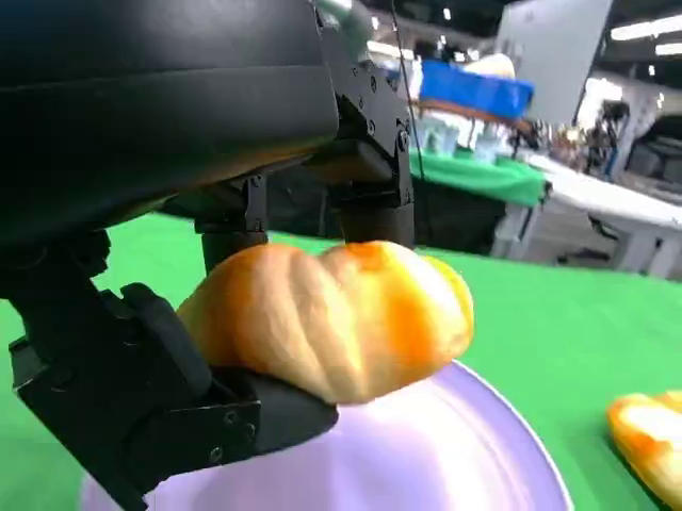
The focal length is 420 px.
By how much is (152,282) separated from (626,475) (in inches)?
13.02

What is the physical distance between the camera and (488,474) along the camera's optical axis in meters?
0.195

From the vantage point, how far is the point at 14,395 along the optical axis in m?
0.198

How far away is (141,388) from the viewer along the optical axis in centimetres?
7.9

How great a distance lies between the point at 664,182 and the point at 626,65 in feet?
6.493

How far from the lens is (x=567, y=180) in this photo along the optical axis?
1109 mm

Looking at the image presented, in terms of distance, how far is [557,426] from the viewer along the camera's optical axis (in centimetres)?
25.2

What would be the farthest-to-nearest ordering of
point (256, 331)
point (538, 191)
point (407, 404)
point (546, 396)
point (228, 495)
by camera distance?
point (538, 191)
point (546, 396)
point (407, 404)
point (228, 495)
point (256, 331)

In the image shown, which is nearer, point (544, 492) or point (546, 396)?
point (544, 492)

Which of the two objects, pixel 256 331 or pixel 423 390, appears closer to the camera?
pixel 256 331

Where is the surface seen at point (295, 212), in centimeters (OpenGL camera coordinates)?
(-9.2, 8.1, -76.3)

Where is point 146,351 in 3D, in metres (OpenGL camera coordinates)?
(-0.038, -0.018, -0.079)

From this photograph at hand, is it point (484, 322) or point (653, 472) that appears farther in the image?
point (484, 322)

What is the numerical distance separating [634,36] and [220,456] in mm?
4825

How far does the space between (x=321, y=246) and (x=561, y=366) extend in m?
0.264

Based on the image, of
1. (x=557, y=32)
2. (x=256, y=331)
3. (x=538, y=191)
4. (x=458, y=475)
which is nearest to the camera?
(x=256, y=331)

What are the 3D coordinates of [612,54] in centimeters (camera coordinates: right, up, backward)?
(239.0, 183.3, -373.5)

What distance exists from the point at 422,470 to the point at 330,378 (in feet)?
0.410

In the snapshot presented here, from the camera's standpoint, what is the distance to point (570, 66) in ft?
3.467

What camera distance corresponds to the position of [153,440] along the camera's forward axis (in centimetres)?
8.1

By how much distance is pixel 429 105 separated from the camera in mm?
864

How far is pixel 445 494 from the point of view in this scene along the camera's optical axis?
0.610 ft

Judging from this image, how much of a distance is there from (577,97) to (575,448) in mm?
1024
